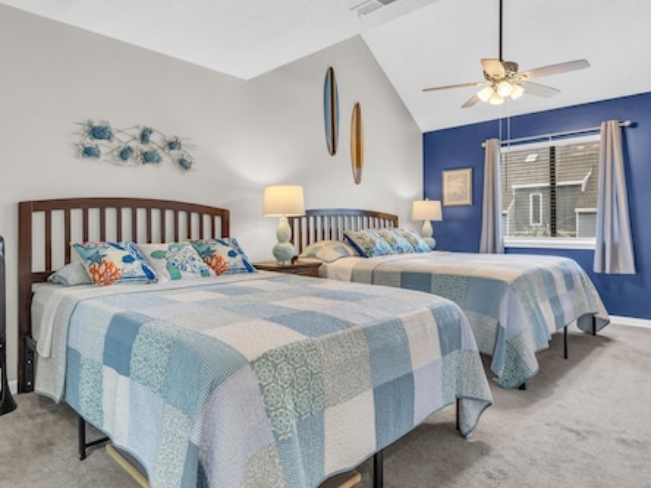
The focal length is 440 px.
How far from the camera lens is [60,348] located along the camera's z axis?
1.97 m

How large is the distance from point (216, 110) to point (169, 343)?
2718 mm

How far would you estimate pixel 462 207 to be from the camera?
6073mm

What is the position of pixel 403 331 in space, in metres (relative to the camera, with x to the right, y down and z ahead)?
(0.30, 0.34, 1.78)

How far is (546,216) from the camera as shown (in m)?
5.57

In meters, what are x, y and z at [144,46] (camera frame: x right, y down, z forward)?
(-1.33, -1.45, 3.05)

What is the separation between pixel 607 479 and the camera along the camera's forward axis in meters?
1.92

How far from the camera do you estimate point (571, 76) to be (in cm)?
475

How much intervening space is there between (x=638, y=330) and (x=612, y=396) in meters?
2.17

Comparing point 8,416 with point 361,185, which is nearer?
point 8,416

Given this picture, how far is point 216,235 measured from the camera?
362 cm

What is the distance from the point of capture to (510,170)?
5771 mm

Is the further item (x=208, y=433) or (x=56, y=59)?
(x=56, y=59)

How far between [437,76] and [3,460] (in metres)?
5.33

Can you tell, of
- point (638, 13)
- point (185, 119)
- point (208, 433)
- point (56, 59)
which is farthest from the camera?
point (638, 13)

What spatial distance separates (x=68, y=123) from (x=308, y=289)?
6.39ft

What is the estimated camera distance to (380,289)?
2.32m

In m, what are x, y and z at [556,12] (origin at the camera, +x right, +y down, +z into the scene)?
(2.05, -2.09, 4.16)

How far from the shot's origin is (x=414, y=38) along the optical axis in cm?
500

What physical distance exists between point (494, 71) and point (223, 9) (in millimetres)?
1950

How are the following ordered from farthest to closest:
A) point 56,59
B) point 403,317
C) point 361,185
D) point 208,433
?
1. point 361,185
2. point 56,59
3. point 403,317
4. point 208,433

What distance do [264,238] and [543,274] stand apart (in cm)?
229

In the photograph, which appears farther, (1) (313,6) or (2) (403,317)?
(1) (313,6)
